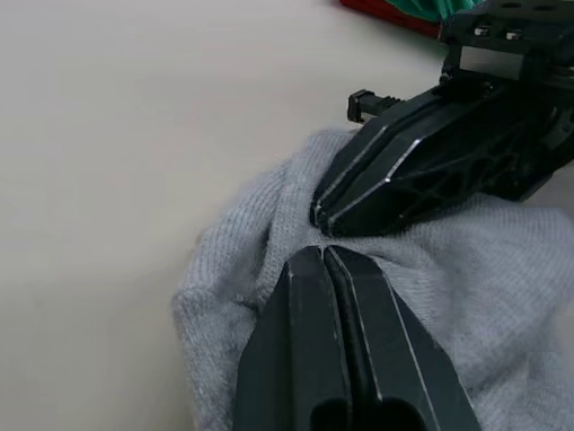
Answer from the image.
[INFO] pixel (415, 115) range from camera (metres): 0.129
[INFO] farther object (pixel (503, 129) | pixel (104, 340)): pixel (503, 129)
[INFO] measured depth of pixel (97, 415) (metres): 0.086
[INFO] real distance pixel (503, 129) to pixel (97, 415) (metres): 0.124
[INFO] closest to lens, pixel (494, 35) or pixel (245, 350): pixel (245, 350)
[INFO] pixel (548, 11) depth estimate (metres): 0.135
